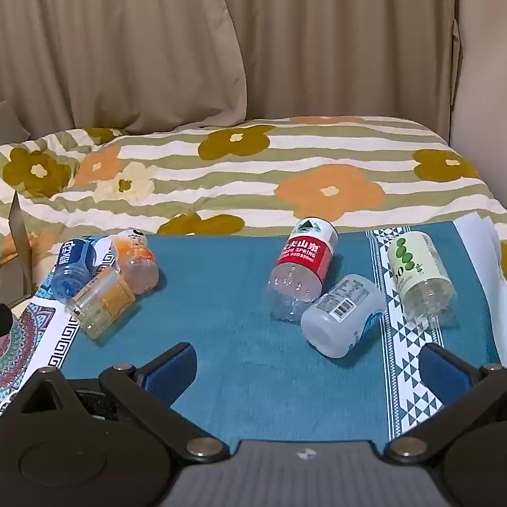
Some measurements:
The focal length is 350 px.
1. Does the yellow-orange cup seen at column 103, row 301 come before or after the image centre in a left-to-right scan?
before
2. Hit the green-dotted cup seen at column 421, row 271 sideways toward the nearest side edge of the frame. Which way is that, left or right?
right
